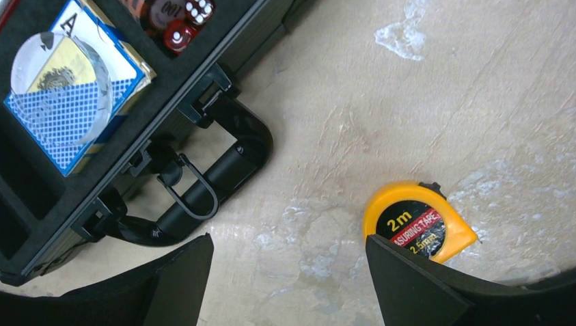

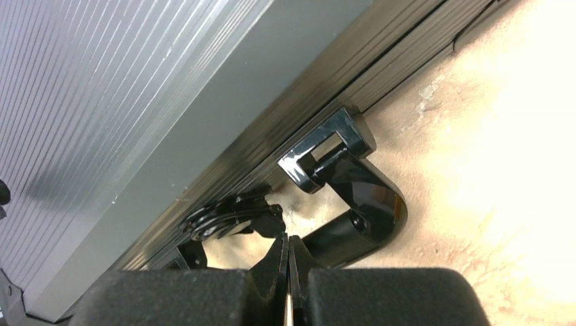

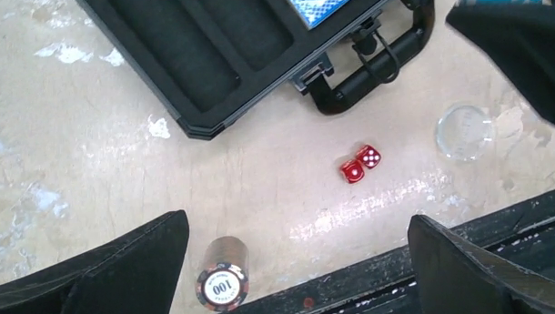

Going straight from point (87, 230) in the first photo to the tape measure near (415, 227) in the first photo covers 22.0cm.
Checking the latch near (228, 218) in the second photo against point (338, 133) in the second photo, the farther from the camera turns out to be the latch near (228, 218) in the second photo.
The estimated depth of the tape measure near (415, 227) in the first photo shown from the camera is 17.6cm.
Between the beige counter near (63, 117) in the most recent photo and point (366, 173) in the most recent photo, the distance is 27.1cm.
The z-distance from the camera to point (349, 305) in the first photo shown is 21.4cm.
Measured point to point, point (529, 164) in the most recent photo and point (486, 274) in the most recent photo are 39.0cm apart.
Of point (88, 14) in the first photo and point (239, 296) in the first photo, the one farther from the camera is point (239, 296) in the first photo.
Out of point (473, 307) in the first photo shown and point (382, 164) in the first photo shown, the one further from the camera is point (382, 164) in the first photo shown.
